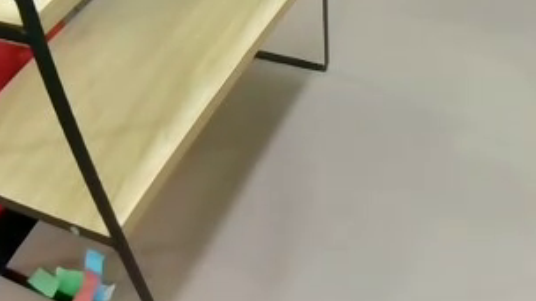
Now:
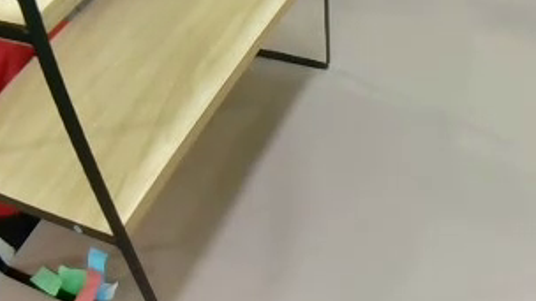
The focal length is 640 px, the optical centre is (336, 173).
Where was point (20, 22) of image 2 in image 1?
[17, 22]
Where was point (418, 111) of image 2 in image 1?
[417, 114]
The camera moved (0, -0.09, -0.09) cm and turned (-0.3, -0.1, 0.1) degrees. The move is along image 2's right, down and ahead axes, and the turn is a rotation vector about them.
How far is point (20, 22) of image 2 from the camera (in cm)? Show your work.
In image 1: (17, 22)
Lens distortion: too large to triangulate
Depth ~ 29.0 cm
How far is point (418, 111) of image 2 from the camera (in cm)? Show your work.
In image 1: (417, 114)
Lens distortion: small
Without the rotation = (417, 114) rotated by (0.3, 0.1, -0.1) degrees = (418, 110)
Shift in y = 110 - 111 = -1 px, too small to triangulate
Depth ~ 73.5 cm
